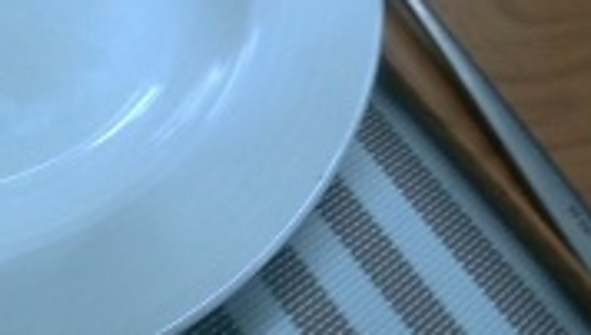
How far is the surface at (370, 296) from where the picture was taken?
Approximately 18 centimetres.

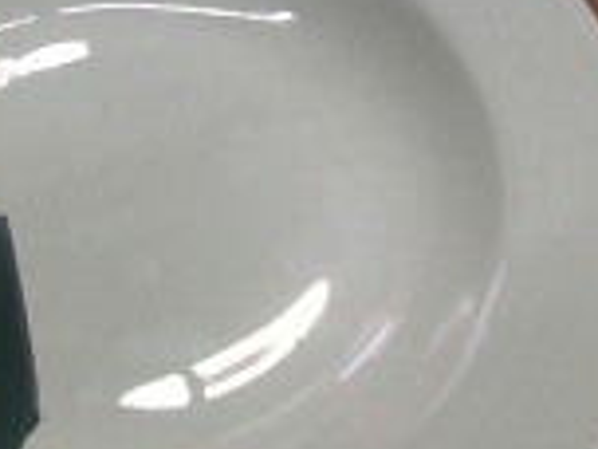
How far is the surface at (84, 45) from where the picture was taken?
Approximately 21 centimetres.

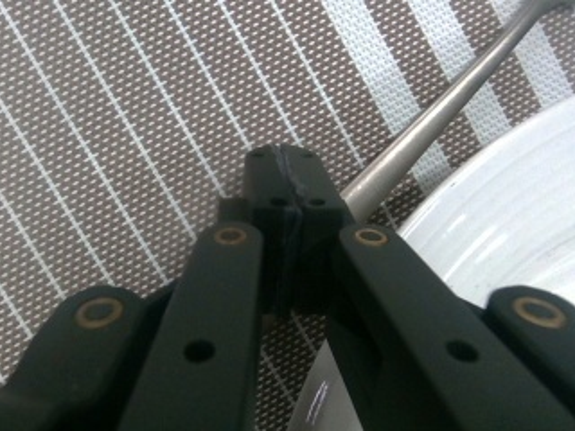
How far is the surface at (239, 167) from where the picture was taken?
Approximately 14 centimetres.

